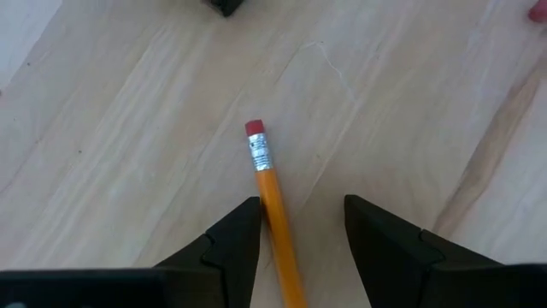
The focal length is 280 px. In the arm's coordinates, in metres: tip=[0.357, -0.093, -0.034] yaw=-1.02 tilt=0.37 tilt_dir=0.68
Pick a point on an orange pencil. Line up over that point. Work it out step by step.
Orange pencil: at (272, 197)
Going straight down, the gripper lands at: (301, 205)
Error right in the picture ≈ -0.010 m
Error up in the picture ≈ 0.006 m
Picture right, in the arm's axes = (cos(yaw), sin(yaw)) = (cos(-1.02), sin(-1.02)) = (0.523, -0.852)
Picture up, in the arm's axes = (-sin(yaw), cos(yaw)) = (0.852, 0.523)
Move = error right * picture right + error up * picture up = -0.010 * (0.523, -0.852) + 0.006 * (0.852, 0.523) = (0.000, 0.012) m
Target = tip + move = (0.357, -0.093) + (0.000, 0.012) = (0.357, -0.081) m
Length of the move = sqrt(0.000^2 + 0.012^2) = 0.012 m
Lined up to begin with (within 0.02 m)? 0.012 < 0.02, so yes
